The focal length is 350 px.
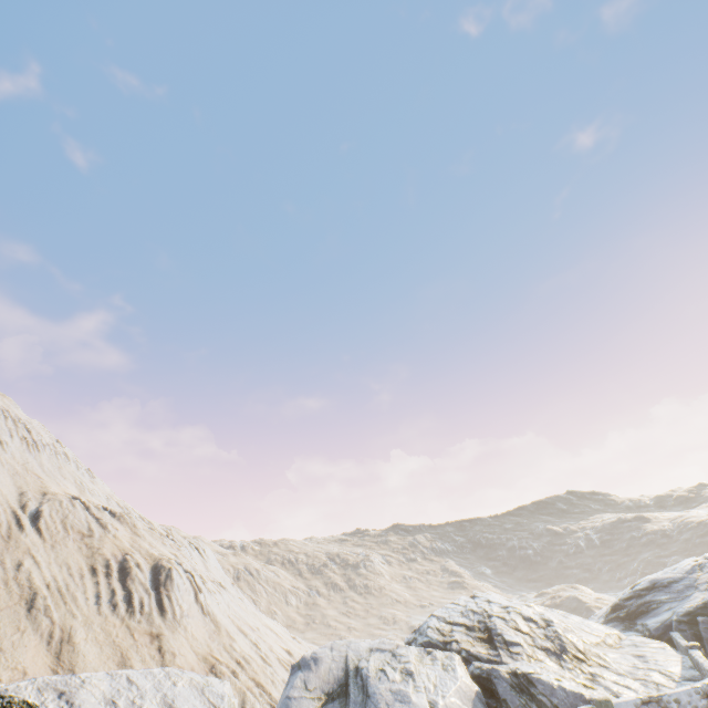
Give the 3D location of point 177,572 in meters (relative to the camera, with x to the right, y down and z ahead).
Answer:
(-18.75, 23.22, 37.62)

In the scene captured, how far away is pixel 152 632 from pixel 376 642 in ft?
71.2

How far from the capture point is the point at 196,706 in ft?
42.7

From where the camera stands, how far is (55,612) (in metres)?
27.9

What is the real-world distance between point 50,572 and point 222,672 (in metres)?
18.0

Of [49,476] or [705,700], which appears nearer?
[705,700]

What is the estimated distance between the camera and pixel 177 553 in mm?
45188

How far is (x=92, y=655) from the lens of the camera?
25766 mm

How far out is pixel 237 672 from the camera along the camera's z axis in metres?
29.3

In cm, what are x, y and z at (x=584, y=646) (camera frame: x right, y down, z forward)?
(1441, 1827, 2211)

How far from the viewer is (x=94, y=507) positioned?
46.0 metres

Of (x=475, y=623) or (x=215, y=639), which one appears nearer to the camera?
(x=475, y=623)

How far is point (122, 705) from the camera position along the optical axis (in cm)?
1175

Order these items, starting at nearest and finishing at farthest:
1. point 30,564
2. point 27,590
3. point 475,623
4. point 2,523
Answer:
point 475,623
point 27,590
point 30,564
point 2,523

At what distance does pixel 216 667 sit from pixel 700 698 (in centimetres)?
3144

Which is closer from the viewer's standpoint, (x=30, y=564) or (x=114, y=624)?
(x=114, y=624)

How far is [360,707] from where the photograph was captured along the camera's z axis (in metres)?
15.8

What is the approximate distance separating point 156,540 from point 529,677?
44.9 m

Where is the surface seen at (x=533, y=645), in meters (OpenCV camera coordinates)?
(11.07, 17.95, 21.80)

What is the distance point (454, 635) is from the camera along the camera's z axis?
22.6m

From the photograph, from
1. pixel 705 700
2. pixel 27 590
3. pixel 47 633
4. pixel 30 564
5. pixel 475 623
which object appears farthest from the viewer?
pixel 30 564

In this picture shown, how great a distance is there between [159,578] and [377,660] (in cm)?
2801

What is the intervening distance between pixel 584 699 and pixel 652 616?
19312 millimetres
